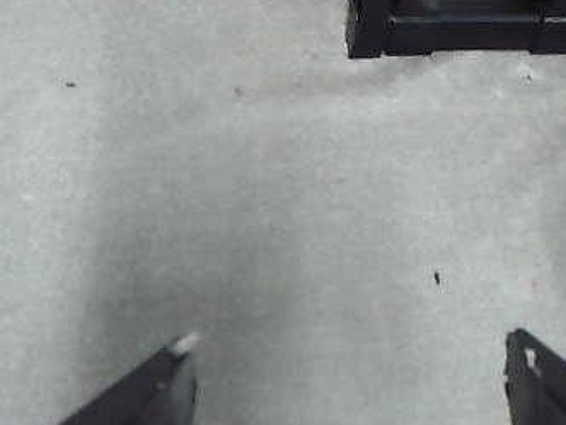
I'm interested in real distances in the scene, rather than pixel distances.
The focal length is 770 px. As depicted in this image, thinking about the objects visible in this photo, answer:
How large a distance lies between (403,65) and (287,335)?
0.479 ft

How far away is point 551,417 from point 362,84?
283mm

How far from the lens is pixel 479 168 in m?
0.352

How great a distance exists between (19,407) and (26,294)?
0.138ft

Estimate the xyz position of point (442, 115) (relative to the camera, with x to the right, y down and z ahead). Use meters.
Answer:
(0.076, -0.046, 0.362)

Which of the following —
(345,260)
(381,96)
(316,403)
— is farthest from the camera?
(381,96)

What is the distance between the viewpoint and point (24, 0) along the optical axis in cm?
36.5

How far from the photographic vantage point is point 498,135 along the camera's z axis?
36.1 centimetres

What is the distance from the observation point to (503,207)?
1.131 feet

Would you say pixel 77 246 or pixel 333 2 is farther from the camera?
pixel 333 2

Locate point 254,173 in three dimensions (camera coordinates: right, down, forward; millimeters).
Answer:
(-12, -17, 340)

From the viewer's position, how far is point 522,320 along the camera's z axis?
32.4 cm

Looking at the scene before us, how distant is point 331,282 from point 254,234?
0.125 ft

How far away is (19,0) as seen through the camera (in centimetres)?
36.5

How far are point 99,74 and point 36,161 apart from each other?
5.0 cm

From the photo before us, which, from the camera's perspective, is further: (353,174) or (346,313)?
(353,174)

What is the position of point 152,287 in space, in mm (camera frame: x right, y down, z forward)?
(-51, 30, 315)

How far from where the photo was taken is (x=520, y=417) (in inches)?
4.32

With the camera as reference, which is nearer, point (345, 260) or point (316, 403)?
point (316, 403)

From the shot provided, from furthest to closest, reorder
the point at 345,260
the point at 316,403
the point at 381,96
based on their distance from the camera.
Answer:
the point at 381,96 → the point at 345,260 → the point at 316,403

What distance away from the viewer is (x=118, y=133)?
0.342 meters

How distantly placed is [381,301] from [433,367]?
3.4 cm

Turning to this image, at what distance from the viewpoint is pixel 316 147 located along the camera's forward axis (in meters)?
0.349
